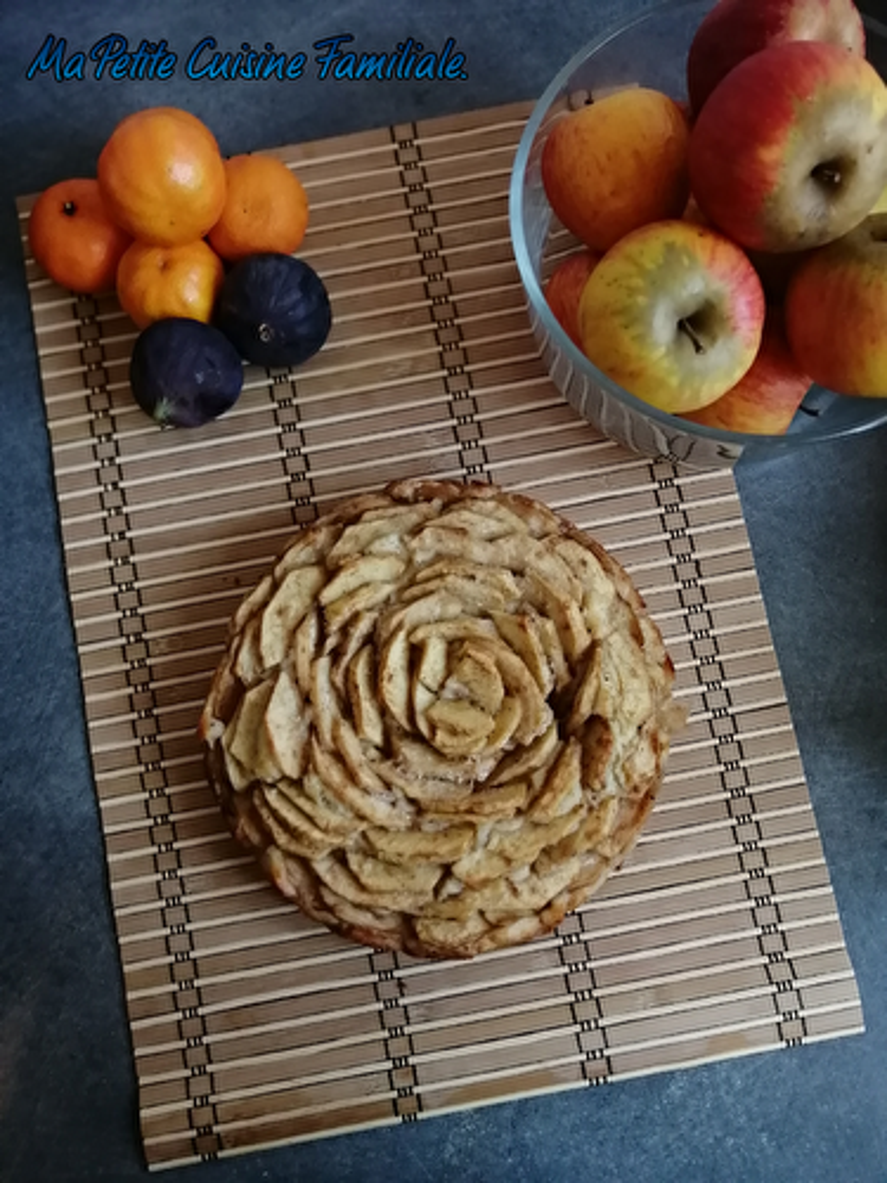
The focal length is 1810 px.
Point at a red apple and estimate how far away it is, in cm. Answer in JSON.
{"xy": [672, 315], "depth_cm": 71.8}
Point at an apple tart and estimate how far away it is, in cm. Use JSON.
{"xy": [441, 718], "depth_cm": 75.5}
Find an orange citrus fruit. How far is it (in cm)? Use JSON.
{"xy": [162, 176], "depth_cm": 77.7}
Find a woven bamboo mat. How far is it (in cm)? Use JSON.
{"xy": [225, 524], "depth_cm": 83.9}
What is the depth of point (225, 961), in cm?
80.7
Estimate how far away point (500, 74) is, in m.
0.886
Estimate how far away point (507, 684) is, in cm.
75.9
